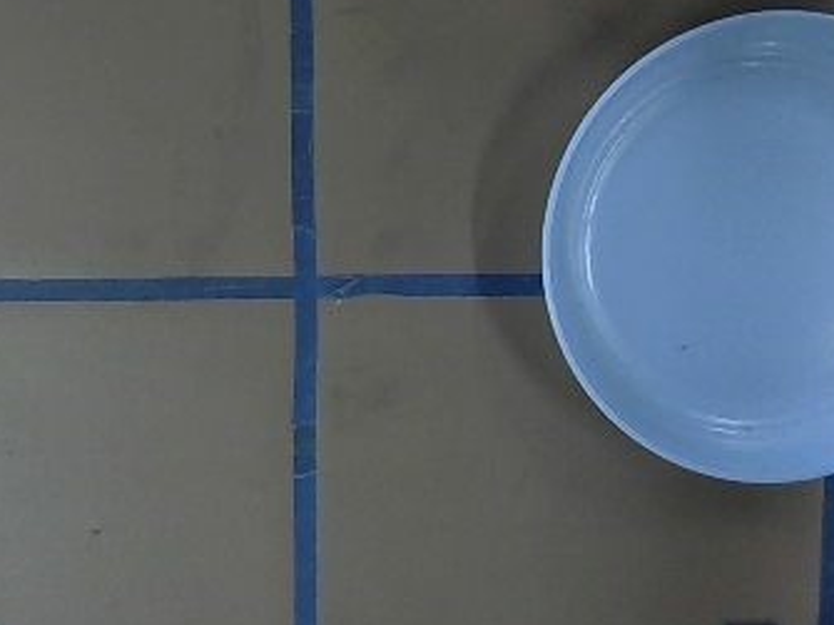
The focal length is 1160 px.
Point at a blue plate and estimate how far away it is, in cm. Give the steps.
Position in the image: (780, 207)
Edge pixels: (776, 13), (776, 481)
Size in the image = 481 - 13 = 468 px
Physical size: about 20.1 cm
Distance from the camera = focal length * physical size / size in the image = 1160 * 20.1 / 468 = 49.8 cm
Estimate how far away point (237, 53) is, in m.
0.505
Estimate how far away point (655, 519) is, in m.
0.522
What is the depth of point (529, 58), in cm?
50.6
